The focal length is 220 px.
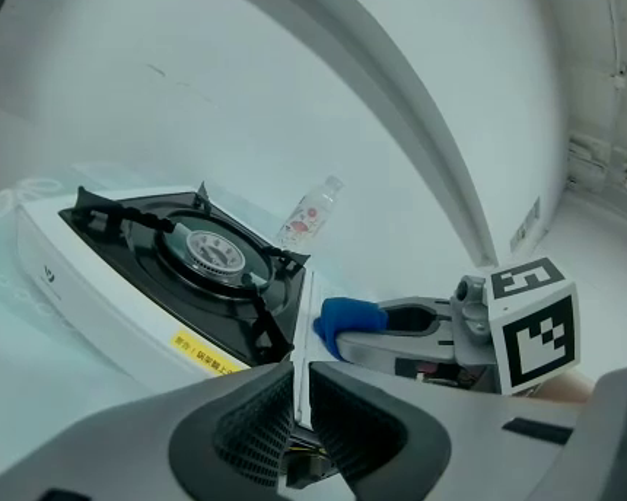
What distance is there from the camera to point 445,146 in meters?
0.902

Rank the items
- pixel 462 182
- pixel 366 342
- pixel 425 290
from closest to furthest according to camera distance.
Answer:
1. pixel 366 342
2. pixel 462 182
3. pixel 425 290

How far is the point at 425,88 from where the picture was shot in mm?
646

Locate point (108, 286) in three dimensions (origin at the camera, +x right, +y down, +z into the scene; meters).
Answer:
(-0.124, 0.021, 0.101)

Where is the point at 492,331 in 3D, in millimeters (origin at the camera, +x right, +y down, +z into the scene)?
(109, 48, 110)

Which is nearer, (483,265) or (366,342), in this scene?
(366,342)

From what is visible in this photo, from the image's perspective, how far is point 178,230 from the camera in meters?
0.196

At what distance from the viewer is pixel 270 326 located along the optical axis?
152 mm

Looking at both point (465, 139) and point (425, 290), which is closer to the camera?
point (465, 139)

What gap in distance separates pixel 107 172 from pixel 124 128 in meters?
0.340

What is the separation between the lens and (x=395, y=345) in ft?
0.523

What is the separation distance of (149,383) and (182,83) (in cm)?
77.4

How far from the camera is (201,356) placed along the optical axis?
4.44 inches

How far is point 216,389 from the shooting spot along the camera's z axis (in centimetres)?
7.1

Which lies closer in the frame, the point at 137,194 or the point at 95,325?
the point at 95,325

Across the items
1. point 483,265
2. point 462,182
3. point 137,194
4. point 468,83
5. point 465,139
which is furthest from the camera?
point 483,265

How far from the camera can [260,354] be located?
0.143 m

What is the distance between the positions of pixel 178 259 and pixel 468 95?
3.807 feet

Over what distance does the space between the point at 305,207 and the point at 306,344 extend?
336mm

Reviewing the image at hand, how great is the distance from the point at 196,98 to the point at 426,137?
0.973 m

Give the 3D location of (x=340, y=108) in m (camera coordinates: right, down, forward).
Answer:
(0.105, -0.524, 0.734)

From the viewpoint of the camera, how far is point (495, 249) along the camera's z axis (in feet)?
5.055

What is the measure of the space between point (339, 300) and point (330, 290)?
0.399ft
